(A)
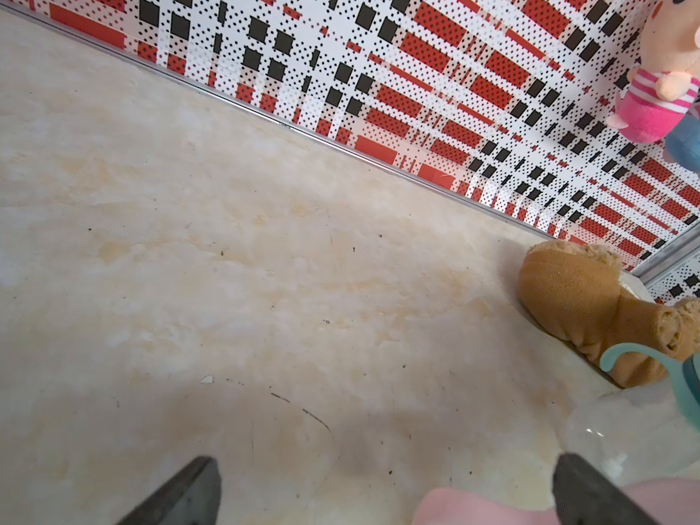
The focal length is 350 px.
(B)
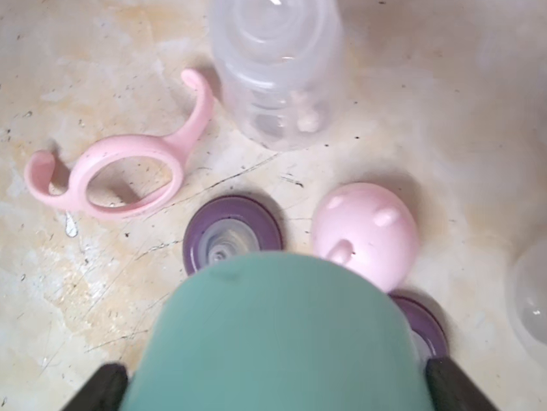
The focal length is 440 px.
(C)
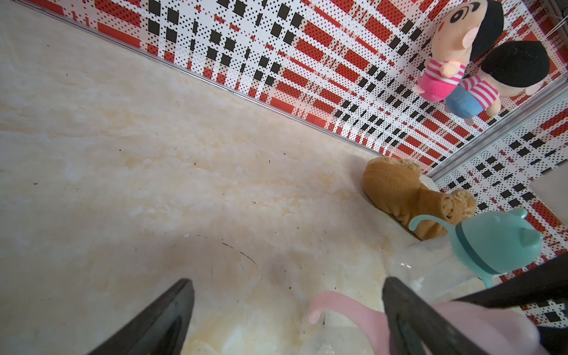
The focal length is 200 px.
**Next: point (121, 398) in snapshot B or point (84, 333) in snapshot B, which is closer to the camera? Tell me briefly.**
Should be point (121, 398) in snapshot B.

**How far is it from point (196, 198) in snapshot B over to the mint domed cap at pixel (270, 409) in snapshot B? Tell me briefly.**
24.7 cm

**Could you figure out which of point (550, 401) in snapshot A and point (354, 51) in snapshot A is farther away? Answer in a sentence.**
Point (354, 51) in snapshot A is further away.

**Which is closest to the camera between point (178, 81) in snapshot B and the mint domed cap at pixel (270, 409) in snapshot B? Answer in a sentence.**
The mint domed cap at pixel (270, 409) in snapshot B is the nearer one.

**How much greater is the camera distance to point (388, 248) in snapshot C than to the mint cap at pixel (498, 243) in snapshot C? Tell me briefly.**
Estimated 14.6 cm.

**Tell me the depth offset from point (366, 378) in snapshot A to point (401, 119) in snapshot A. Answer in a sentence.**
It's 24.9 cm farther away.

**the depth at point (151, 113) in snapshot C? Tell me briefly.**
Estimated at 30.5 cm.

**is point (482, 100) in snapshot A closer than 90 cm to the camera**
yes

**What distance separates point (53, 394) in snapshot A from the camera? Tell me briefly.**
Looks like 19.9 cm.

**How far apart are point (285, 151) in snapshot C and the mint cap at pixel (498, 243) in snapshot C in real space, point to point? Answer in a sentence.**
It comes to 33.2 cm.

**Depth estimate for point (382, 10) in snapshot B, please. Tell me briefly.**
Roughly 30.2 cm.

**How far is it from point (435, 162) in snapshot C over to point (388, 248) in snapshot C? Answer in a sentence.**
I get 59.0 cm.

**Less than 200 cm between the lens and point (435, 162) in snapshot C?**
yes

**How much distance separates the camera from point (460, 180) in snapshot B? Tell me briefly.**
Around 30.0 cm.

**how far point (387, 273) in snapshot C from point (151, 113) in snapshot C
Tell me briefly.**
45.5 cm or so.

